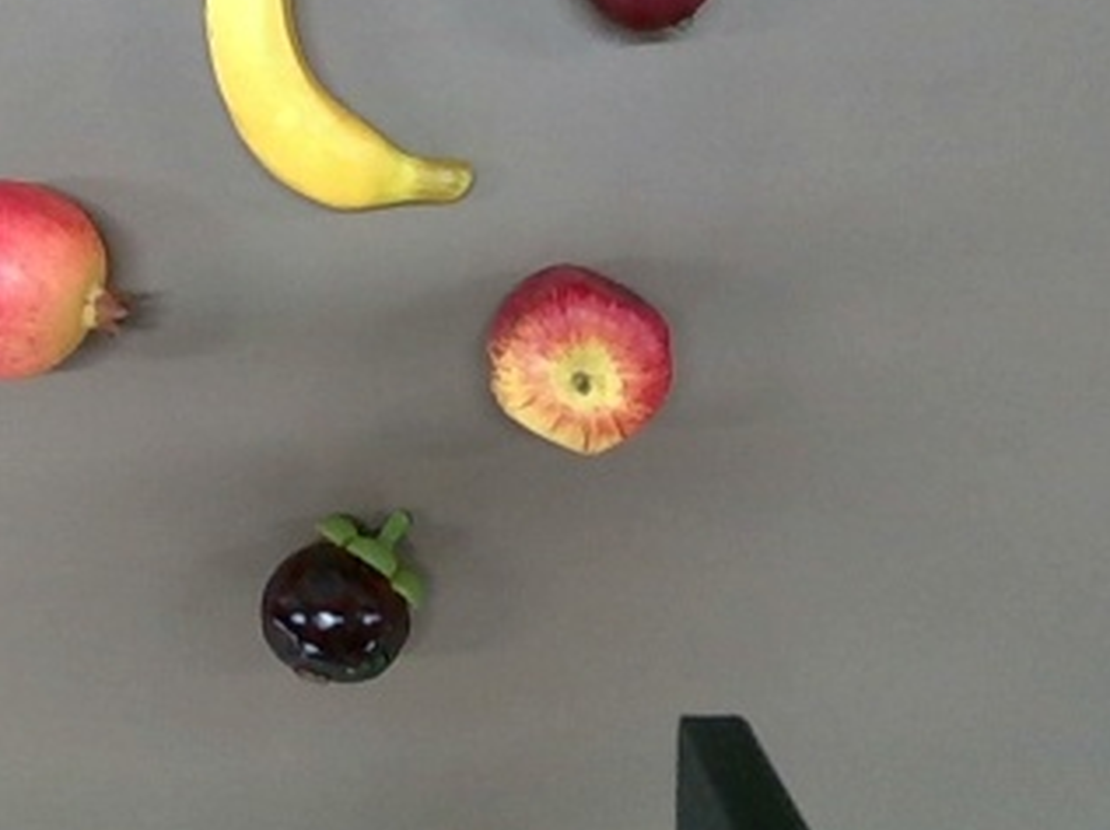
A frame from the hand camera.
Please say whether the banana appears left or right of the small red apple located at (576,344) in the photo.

Left.

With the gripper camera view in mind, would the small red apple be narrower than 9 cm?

Yes.

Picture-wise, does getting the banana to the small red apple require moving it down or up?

Down.

